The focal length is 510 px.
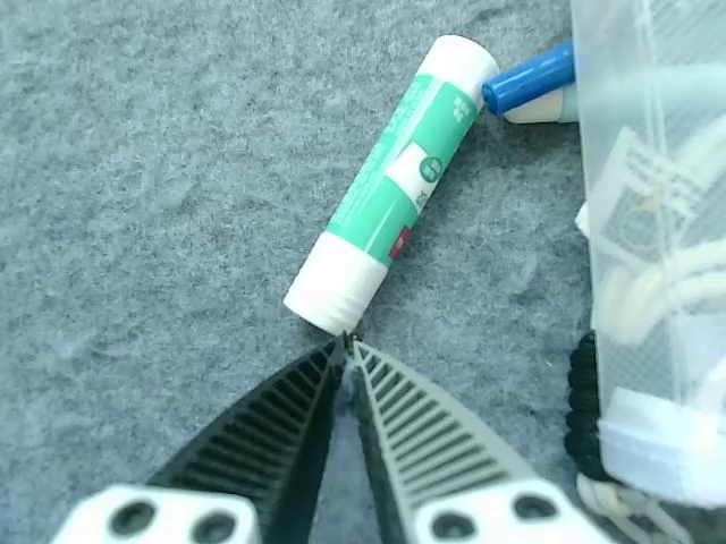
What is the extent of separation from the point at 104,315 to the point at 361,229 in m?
0.084

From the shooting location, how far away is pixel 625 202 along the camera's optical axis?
98 mm

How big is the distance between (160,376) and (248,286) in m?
0.036

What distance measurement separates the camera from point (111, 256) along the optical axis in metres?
0.154

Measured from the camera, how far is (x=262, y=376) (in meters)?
0.143

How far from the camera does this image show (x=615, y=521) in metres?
0.122

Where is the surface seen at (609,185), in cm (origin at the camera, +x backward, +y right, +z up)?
(-10.1, 4.8, 1.7)

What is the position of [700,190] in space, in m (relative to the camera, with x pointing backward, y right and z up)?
(-0.091, 0.060, 0.015)

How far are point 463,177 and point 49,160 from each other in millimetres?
129

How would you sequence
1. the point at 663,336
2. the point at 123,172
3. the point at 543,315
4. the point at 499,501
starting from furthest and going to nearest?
the point at 123,172, the point at 543,315, the point at 663,336, the point at 499,501

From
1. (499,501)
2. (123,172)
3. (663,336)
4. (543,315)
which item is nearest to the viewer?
(499,501)

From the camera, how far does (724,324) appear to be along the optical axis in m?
0.088

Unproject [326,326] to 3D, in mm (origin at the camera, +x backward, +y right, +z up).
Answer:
(-124, -9, -13)

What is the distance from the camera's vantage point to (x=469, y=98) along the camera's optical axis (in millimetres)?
128

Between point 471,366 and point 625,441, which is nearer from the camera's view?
point 625,441

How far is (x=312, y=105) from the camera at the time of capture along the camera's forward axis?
0.150 m

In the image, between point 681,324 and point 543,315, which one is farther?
point 543,315

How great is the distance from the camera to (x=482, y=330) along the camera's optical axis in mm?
135

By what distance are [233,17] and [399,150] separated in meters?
0.077

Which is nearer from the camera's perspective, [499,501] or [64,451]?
[499,501]

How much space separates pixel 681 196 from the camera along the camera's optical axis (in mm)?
92

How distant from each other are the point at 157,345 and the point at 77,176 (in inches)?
2.35

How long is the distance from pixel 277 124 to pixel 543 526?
0.124m
